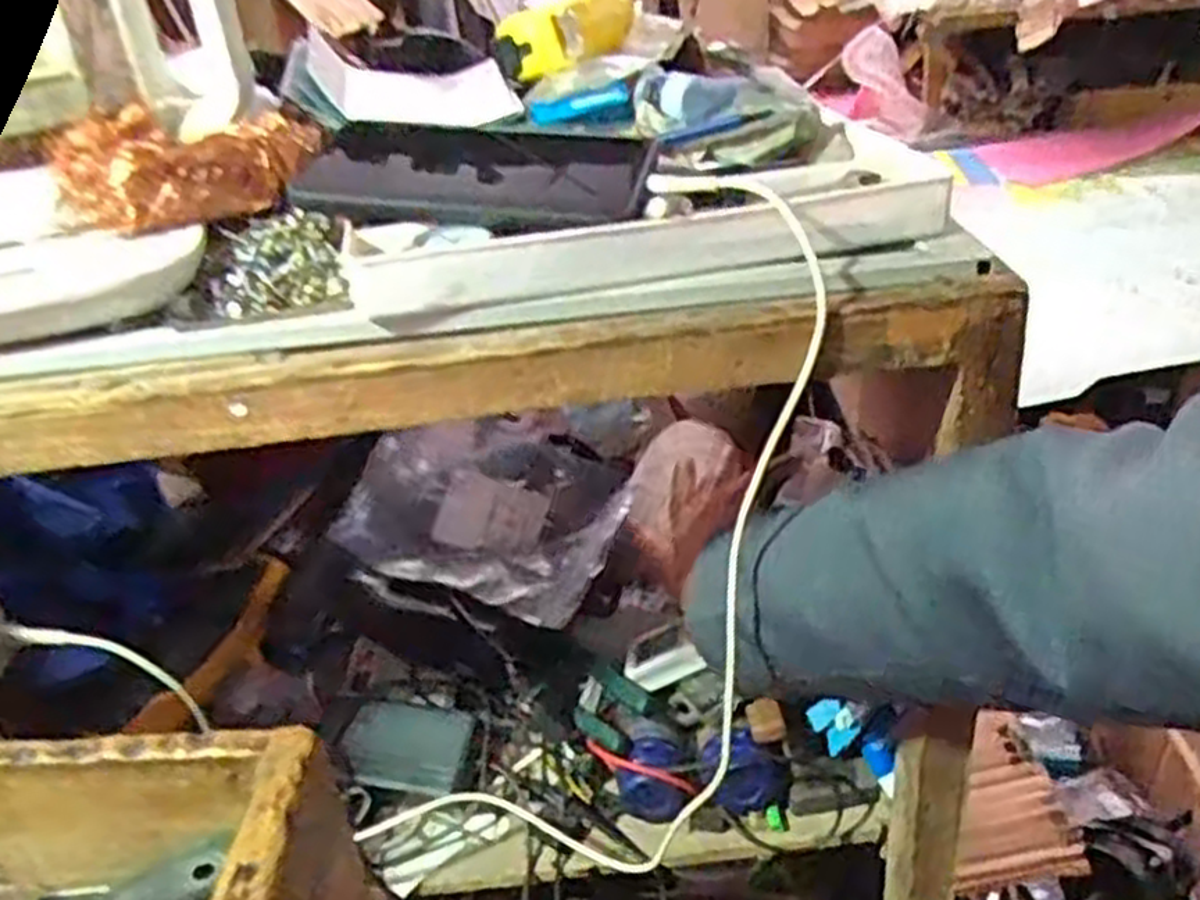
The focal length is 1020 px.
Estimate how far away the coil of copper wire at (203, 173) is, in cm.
49.6
